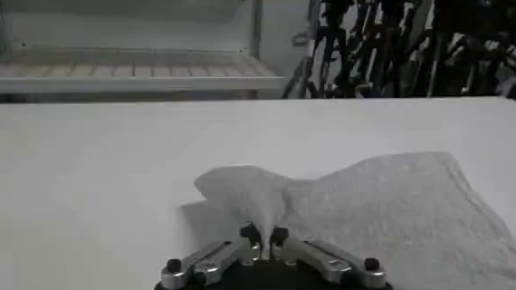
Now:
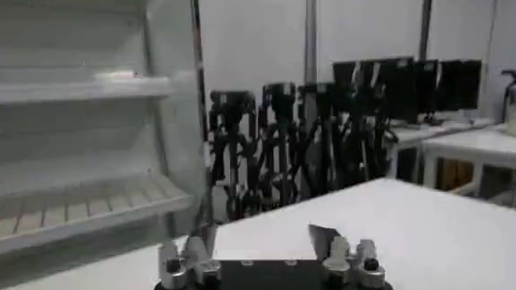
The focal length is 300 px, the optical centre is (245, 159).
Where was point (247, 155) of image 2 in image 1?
[343, 52]
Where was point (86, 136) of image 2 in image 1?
[189, 2]
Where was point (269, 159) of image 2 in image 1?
[364, 61]
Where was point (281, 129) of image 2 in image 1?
[384, 32]
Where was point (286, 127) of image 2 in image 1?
[391, 31]
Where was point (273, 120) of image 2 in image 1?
[379, 21]
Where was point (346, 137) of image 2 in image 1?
[455, 55]
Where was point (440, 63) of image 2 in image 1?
out of view
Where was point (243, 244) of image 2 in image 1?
[347, 115]
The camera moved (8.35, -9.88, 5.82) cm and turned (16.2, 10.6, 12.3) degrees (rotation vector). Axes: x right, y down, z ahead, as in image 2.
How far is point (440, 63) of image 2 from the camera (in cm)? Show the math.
Same point in image 1: out of view, so can't triangulate
Depth ≈ 189.9 cm
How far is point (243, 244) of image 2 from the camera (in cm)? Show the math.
Same point in image 1: (347, 115)
Lens distortion: small
With the camera's turn undone = (347, 115) rotated by (-16.2, -10.6, -12.3) degrees = (285, 186)
Shift in y = 186 − 244 = -58 px
Pixels from centre = 186 − 159 = 27 px
Depth = (focal length × move down − pixels from centre × move ahead) / shift = (300 × (-9.88) − 27 × 5.82) / (-58) = (-2964 − 157.14) / (-58) = -3121.14 / (-58) = 53.8 cm
